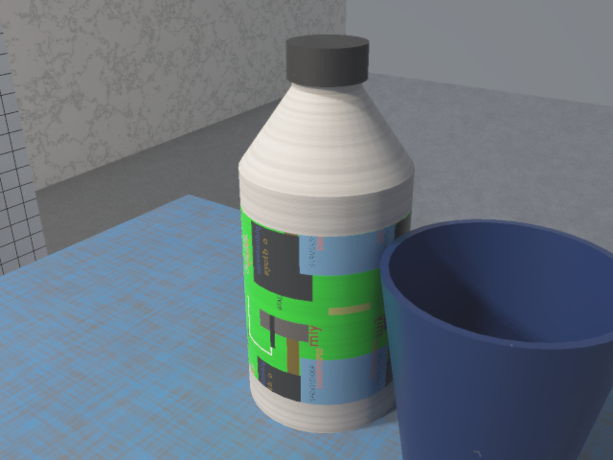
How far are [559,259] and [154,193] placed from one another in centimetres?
277.4

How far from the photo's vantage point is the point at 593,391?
0.629ft

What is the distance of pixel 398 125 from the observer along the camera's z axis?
3843mm

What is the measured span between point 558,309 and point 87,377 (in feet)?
0.68

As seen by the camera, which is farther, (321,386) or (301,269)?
(321,386)

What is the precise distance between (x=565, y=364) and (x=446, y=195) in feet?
9.02

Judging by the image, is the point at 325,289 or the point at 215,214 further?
the point at 215,214

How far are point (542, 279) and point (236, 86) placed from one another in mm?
3885

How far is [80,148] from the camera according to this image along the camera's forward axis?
3.09 meters

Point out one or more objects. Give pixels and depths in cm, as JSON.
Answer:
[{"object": "bottle", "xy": [322, 241], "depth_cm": 22.8}]

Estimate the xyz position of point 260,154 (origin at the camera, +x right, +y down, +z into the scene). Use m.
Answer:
(-0.017, -0.027, 0.235)

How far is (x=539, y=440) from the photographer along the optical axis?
19.8 cm

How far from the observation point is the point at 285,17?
4.27 meters

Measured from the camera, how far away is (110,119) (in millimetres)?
3202

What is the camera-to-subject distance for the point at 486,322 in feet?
0.86

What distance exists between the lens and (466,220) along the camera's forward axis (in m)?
0.25

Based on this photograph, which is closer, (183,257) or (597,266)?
(597,266)

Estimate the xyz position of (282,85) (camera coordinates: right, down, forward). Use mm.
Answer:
(-167, -986, 4413)
